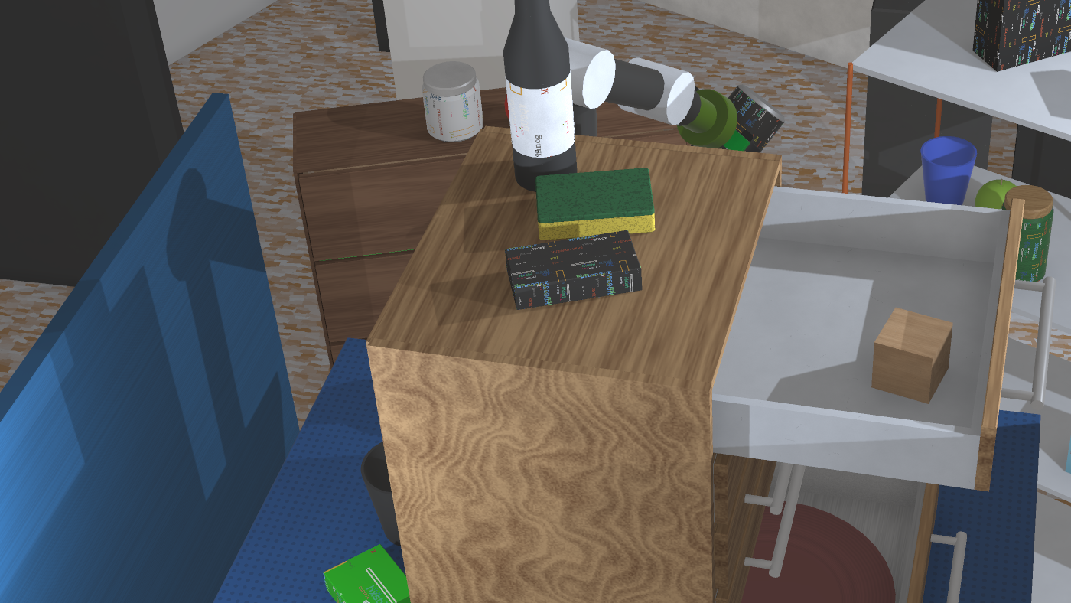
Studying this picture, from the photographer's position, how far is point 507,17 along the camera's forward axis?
3.047m

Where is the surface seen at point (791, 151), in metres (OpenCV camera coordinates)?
(0.584, -0.343, 4.071)

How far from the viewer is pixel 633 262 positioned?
155.6cm

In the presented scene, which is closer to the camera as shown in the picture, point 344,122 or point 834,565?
point 834,565

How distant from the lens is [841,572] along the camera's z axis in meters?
1.847

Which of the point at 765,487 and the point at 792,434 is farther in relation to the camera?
the point at 765,487

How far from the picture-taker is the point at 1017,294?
2.615 meters

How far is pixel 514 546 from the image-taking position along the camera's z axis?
1.646 metres

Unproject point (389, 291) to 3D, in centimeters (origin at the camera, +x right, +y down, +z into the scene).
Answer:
(-23.0, -1.5, 281.7)

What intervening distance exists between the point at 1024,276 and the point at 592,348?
1290mm

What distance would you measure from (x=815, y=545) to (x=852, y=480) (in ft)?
0.295

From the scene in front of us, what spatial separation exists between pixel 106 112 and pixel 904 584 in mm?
2237

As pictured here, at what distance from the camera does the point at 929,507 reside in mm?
1822

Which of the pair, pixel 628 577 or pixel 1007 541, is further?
pixel 1007 541

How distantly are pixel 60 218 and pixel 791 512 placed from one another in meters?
2.375

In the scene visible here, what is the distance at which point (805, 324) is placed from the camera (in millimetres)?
1641

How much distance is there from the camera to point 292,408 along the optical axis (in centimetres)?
234.8
